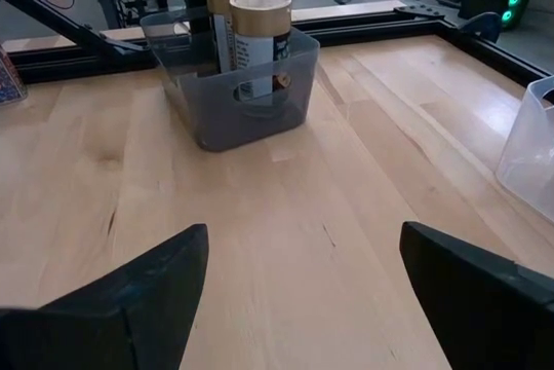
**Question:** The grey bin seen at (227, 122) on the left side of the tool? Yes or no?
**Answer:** Yes

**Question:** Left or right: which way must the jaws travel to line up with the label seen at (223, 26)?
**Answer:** The answer is left.

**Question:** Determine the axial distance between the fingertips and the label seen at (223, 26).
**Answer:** That'd be 291 millimetres.

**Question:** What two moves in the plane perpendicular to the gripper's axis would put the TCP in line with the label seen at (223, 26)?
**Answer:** The gripper should go 63 millimetres left and 89 millimetres up.

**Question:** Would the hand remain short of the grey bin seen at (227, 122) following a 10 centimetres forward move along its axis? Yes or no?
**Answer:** Yes

